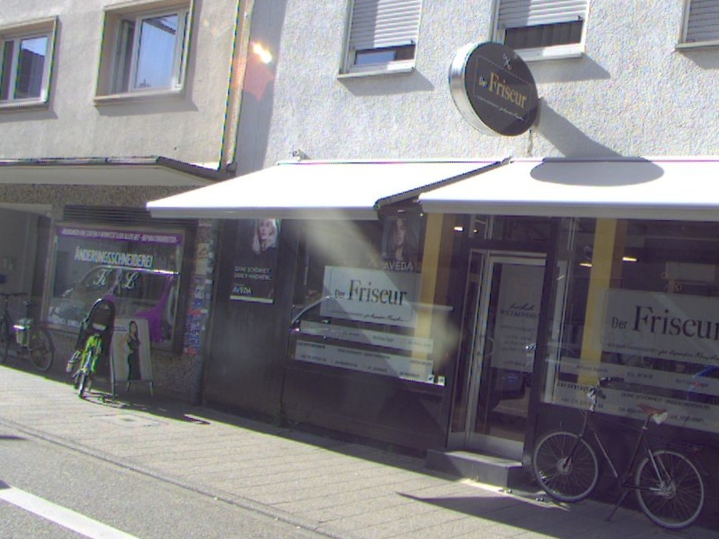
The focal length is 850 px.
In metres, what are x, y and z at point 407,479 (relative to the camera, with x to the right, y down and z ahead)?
(0.47, 1.99, 8.31)

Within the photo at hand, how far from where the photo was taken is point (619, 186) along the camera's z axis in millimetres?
6881

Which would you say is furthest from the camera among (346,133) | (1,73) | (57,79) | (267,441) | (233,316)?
(1,73)

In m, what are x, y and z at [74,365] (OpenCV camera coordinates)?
(-3.88, 1.33, 12.88)

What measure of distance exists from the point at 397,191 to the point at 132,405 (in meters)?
5.55

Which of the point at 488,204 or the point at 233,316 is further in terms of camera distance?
the point at 233,316

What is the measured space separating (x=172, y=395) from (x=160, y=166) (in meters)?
3.16

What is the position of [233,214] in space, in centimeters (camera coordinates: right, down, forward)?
(-119, -50, 892)

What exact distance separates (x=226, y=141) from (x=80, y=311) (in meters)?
3.20

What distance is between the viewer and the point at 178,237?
12.7 meters

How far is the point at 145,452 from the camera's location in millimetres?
8936

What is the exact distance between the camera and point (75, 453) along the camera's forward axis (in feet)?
28.6

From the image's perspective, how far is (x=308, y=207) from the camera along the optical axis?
319 inches

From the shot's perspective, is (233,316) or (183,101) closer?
(233,316)

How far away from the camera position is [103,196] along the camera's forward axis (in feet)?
46.7

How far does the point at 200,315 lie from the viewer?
12.4 m

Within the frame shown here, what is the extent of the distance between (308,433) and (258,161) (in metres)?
3.56

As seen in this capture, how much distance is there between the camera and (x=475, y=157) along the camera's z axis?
930 centimetres

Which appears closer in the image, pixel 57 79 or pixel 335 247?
pixel 335 247

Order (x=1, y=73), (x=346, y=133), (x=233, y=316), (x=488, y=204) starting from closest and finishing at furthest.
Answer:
(x=488, y=204)
(x=346, y=133)
(x=233, y=316)
(x=1, y=73)

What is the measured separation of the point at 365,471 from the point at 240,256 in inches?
158

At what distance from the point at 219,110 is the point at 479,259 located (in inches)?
190

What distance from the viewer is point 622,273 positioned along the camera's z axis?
8.12m
